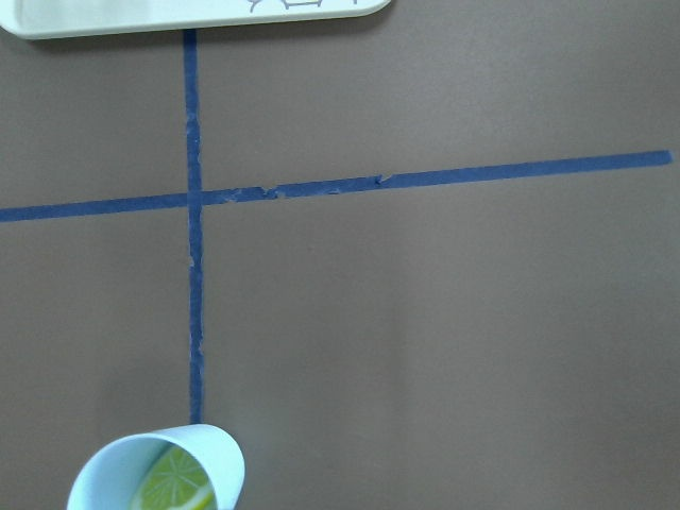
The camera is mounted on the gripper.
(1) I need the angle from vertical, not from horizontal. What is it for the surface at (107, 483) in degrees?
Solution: 13 deg.
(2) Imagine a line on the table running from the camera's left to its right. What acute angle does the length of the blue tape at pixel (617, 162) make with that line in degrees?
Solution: 4 deg.
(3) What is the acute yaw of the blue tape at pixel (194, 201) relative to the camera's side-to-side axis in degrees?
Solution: 86 deg.
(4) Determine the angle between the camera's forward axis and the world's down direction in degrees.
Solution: 9 deg.
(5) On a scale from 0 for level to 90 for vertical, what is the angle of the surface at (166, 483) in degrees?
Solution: 27 deg.
